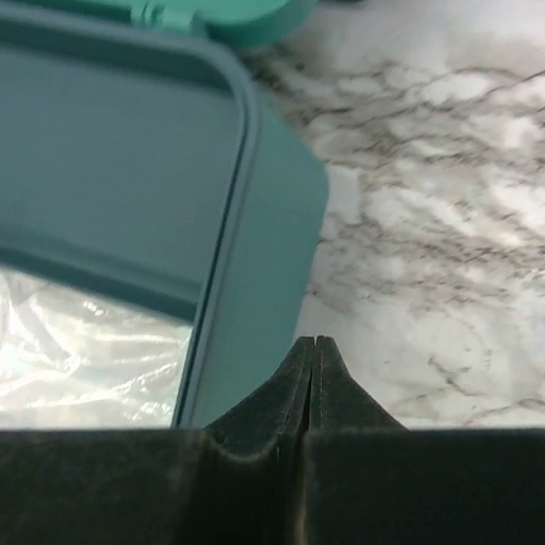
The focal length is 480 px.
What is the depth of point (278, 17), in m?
0.142
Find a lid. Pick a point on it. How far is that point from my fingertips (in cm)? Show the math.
Where the fingertips would meet: pixel (316, 348), depth ≈ 14.9 cm
Lid: pixel (98, 139), depth ≈ 16.4 cm
Ahead = object depth − fingertip depth = 16.4 − 14.9 = 1.5 cm
Right of the fingertips ≈ -7.6 cm
Down from the fingertips ≈ -7.0 cm
Total distance = √(ahead² + right² + down²) = √(1.5² + (-7.6)² + (-7.0)²) = 10.4 cm
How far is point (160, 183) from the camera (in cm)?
16.0
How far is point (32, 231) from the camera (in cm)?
17.2
